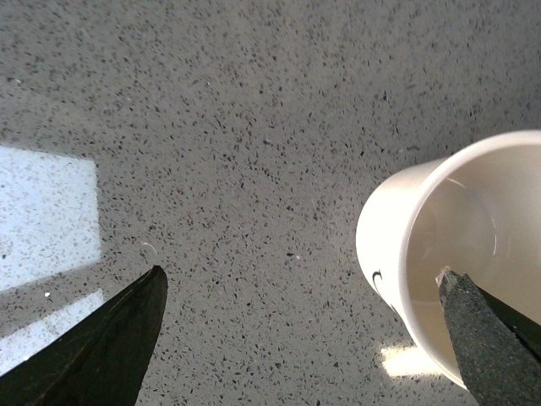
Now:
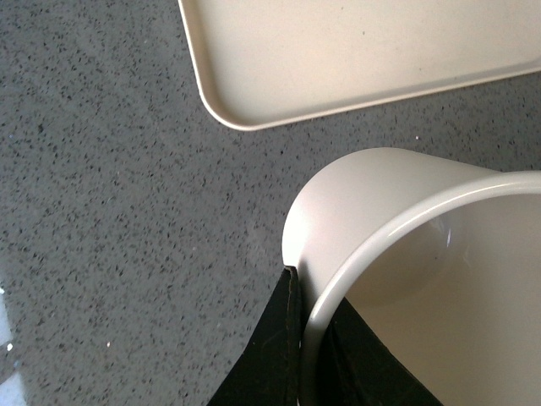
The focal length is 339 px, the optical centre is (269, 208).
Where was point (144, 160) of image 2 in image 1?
out of view
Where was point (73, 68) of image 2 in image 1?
out of view
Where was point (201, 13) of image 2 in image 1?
out of view
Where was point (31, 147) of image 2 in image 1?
out of view
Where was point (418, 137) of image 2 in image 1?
out of view
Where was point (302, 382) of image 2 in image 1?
on the gripper
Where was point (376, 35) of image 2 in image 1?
out of view
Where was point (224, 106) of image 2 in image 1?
out of view
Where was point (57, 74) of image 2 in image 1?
out of view
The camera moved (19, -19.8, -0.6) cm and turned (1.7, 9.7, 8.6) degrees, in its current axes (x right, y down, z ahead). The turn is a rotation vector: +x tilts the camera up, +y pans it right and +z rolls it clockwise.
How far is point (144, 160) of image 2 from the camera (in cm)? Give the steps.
In image 1: out of view, so can't triangulate
Depth ≈ 23.5 cm
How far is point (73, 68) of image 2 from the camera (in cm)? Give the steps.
In image 1: out of view, so can't triangulate
Depth ≈ 23.3 cm
